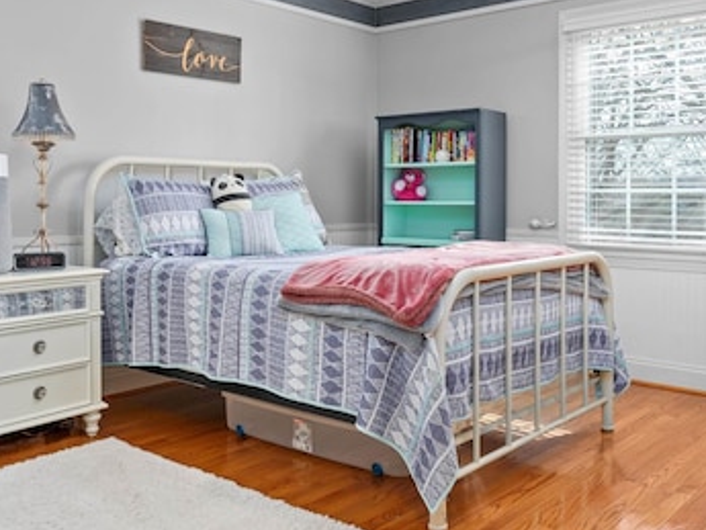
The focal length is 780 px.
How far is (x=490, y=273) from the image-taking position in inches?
106

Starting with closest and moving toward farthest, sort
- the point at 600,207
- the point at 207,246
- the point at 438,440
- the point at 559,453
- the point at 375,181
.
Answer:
the point at 438,440 < the point at 559,453 < the point at 207,246 < the point at 600,207 < the point at 375,181

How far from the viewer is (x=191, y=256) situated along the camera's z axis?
381cm

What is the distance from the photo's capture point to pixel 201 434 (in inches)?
139

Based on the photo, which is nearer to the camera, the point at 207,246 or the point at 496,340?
the point at 496,340

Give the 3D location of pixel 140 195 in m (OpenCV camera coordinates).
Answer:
(-1.06, -0.35, 3.82)

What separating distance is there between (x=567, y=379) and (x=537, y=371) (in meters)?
0.44

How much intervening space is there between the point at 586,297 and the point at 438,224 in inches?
82.8

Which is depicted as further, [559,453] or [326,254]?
[326,254]

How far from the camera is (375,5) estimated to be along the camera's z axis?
18.6 ft

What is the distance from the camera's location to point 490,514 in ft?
8.77

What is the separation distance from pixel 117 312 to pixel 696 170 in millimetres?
3191

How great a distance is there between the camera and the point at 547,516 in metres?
2.66

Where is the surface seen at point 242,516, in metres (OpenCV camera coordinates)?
(-0.36, 0.82, 2.57)

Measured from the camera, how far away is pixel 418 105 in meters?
5.51

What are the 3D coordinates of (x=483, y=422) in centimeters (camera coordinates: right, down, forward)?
(50, 60, 305)

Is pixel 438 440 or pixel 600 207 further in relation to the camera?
pixel 600 207

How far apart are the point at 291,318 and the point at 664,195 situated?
258cm

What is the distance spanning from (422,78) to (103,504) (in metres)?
3.78

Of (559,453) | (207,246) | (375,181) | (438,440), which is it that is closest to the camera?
(438,440)

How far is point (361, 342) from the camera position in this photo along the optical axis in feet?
8.93

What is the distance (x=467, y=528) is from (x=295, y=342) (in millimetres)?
891

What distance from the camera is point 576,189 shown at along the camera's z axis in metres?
4.79
